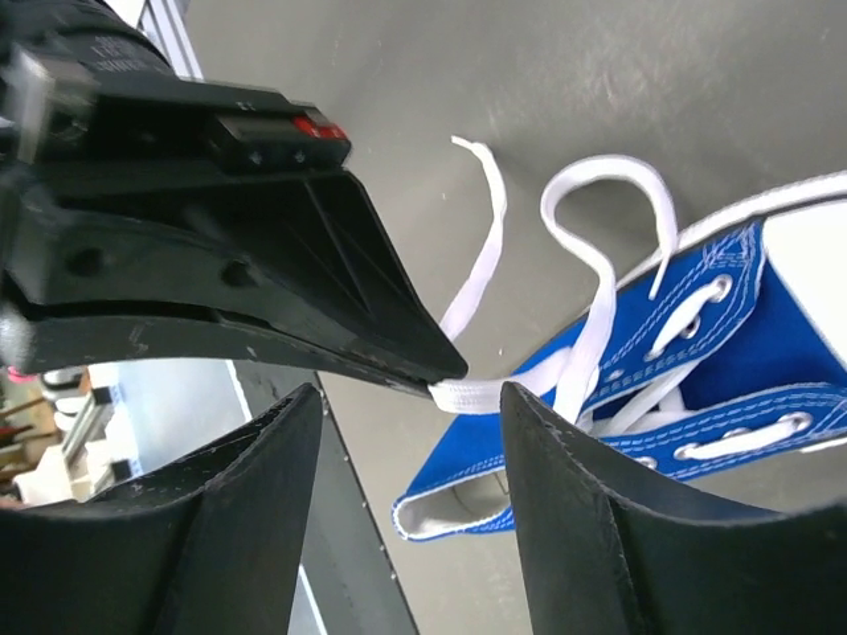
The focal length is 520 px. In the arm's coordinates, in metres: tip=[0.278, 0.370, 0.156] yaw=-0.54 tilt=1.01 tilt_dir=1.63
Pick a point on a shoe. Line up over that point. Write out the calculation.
Shoe: pixel (702, 363)
Going straight down, the gripper lands at: (451, 381)
Error right in the image ≈ 0.053 m
Error up in the image ≈ 0.001 m
Image right, in the arm's axes = (cos(yaw), sin(yaw)) = (cos(-0.54), sin(-0.54)) = (0.858, -0.514)
Image up, in the arm's axes = (-sin(yaw), cos(yaw)) = (0.514, 0.858)
Move = error right × image right + error up × image up = 0.053 × (0.858, -0.514) + 0.001 × (0.514, 0.858) = (0.046, -0.026) m
Target = tip + move = (0.278, 0.370) + (0.046, -0.026) = (0.324, 0.344) m
Length of the move = √(0.046² + (-0.026)²) = 0.053 m
Lined up to begin with (within 0.02 m)? 0.053 ≥ 0.02, so no
